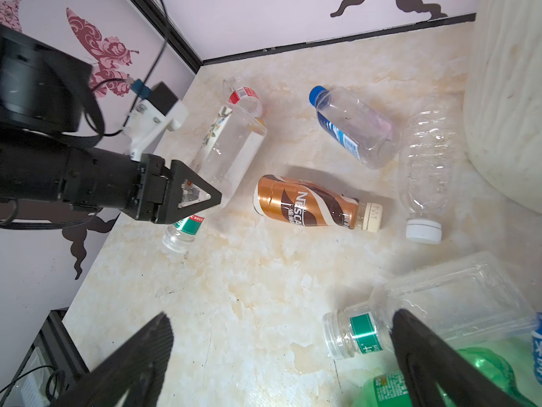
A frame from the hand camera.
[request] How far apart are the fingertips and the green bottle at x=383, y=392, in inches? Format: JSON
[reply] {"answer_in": 6.4}
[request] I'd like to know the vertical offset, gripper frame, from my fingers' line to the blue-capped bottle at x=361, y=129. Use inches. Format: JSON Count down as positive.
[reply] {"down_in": -1.2}
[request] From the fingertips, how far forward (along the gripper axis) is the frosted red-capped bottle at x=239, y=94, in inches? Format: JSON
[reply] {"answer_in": 15.6}
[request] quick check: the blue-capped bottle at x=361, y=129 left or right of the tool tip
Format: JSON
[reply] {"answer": "right"}
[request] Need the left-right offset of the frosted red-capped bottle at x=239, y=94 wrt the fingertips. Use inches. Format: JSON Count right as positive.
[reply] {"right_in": -3.3}
